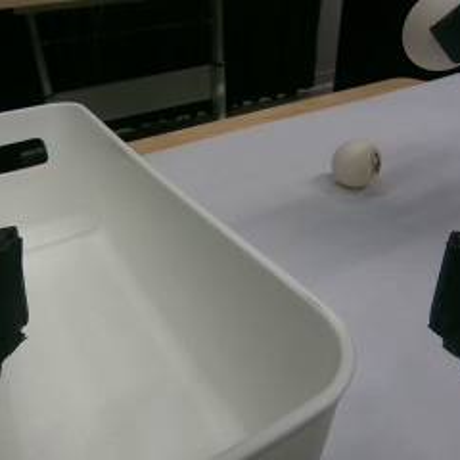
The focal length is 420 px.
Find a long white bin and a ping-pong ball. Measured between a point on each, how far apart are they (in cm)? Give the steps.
Long white bin: at (183, 359), depth: about 21.1 cm
Ping-pong ball: at (357, 158), depth: about 33.9 cm
Gap in the image plane: about 18.7 cm
Depth gap = 33.9 - 21.1 = 12.8 cm
Straight-line distance = sqrt(gap in the image plane^2 + depth gap^2) = sqrt(18.7^2 + 12.8^2) = 22.7 cm
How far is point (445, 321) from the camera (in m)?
0.081
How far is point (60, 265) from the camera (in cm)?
29.1
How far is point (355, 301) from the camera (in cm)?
24.3
